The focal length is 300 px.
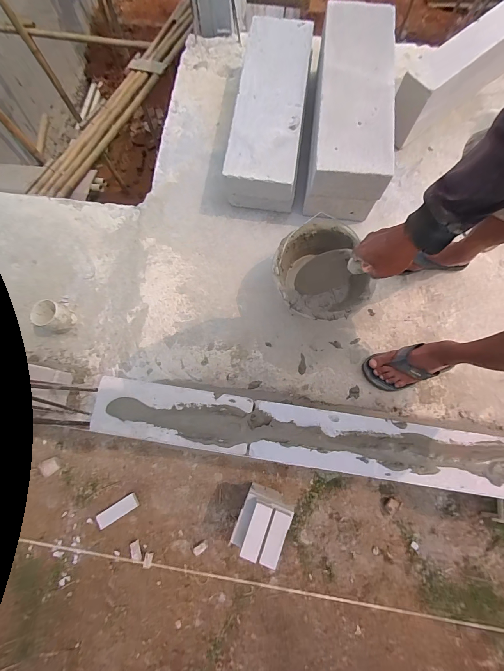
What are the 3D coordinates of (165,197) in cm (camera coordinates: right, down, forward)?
(-27.5, -44.3, 97.5)

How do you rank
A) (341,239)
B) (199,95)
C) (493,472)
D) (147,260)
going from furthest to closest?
(199,95) → (147,260) → (341,239) → (493,472)

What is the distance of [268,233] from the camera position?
37.42 inches

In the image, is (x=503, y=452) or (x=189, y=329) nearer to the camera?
(x=503, y=452)

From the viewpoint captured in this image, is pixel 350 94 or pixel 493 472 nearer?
pixel 493 472

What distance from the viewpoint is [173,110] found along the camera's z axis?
106.0cm

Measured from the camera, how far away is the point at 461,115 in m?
1.024

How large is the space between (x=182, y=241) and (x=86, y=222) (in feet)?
1.119

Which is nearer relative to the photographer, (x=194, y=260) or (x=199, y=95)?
(x=194, y=260)

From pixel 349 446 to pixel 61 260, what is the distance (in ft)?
3.284

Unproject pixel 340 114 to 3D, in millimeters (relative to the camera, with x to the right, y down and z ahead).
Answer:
(231, -577, 795)

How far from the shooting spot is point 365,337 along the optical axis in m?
0.876

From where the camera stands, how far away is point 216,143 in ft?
3.318

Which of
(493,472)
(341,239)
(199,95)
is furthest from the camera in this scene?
(199,95)

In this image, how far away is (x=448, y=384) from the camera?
0.841 meters

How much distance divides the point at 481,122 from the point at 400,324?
757mm

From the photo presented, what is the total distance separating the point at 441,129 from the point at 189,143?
844mm

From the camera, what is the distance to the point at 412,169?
1.003 m

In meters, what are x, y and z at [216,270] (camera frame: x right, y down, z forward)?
(-0.108, -0.197, 0.922)

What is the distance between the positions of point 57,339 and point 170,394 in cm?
56.5

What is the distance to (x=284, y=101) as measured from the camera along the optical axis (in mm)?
874

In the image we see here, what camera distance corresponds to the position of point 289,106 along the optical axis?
2.857 ft

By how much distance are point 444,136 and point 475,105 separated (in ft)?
0.559
